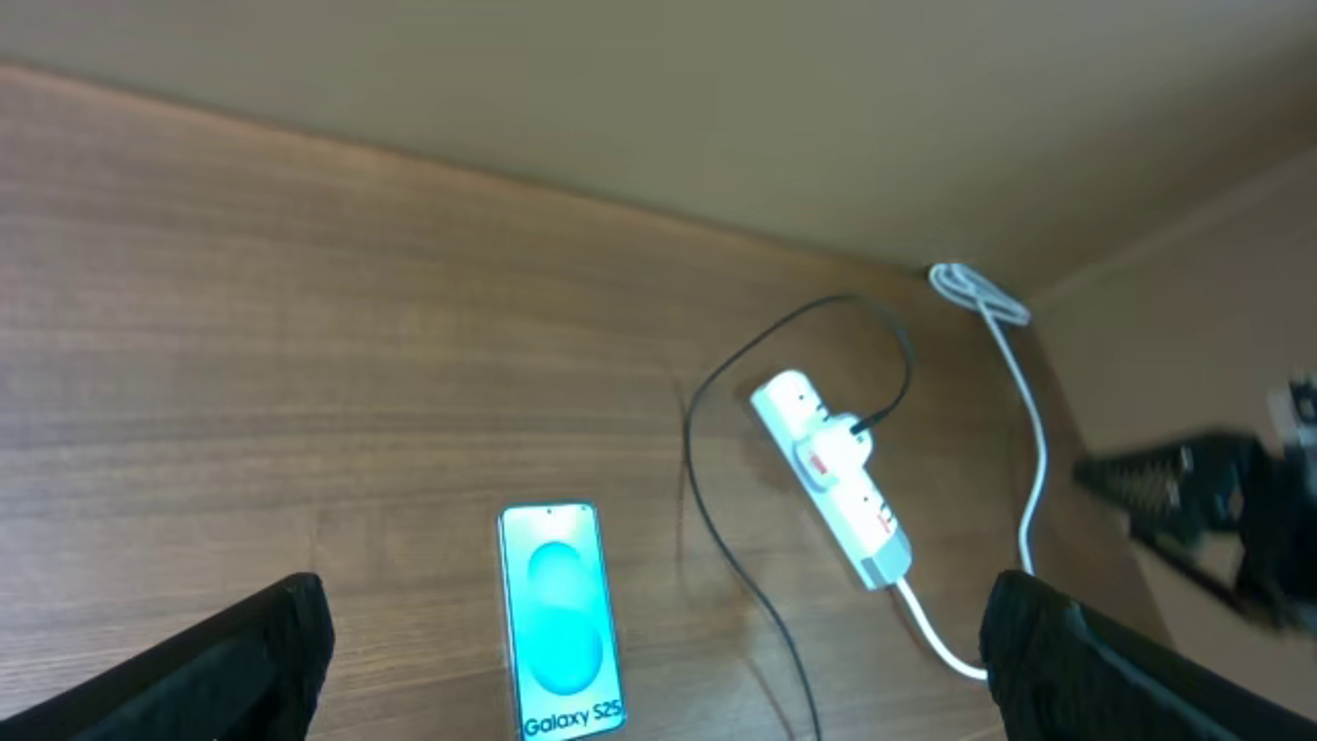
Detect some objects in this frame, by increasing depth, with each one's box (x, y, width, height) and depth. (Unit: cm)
1. white plug adapter: [794, 414, 79, 78]; 56.3 cm
2. white power strip: [751, 370, 161, 221]; 58.5 cm

